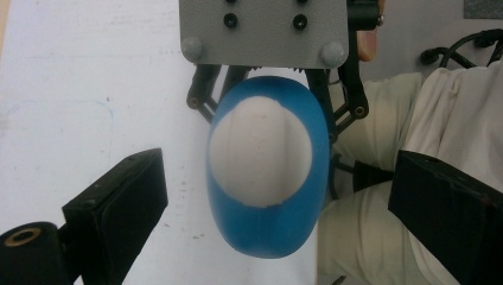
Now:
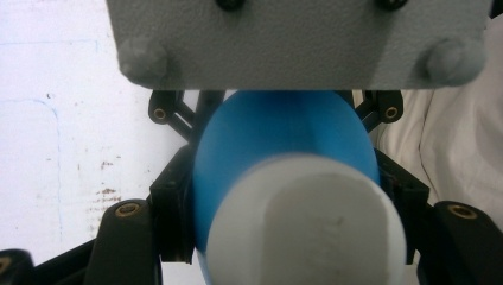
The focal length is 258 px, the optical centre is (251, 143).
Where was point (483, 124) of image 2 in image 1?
[495, 146]
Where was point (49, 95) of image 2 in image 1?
[108, 98]
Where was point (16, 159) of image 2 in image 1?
[76, 149]
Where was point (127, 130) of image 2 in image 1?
[168, 130]
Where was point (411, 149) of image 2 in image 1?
hidden
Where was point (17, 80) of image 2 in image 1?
[85, 85]
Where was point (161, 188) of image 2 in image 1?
moved
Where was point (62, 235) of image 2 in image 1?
hidden
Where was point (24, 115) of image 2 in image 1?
[87, 114]
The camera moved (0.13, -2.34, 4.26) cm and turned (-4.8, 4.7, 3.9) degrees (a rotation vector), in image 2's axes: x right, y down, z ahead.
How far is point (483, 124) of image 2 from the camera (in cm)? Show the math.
Match in image 1: (495, 146)
Lens distortion: small
With the camera's turn undone = (495, 146) rotated by (4.8, -4.7, -3.9) degrees = (458, 110)
Disparity in x = 458 - 483 = -25 px
Pixels from centre = 458 - 251 = 207 px
Depth = (focal length · move right - pixels from centre · move ahead) / disparity = (258 · 0.13 - 207 · 4.26) / (-25) = (33.54 - 881.82) / (-25) = -848.28 / (-25) = 33.9 cm
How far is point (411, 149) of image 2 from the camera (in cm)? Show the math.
Match in image 1: hidden, so can't triangulate
Estimated depth ≈ 38.6 cm
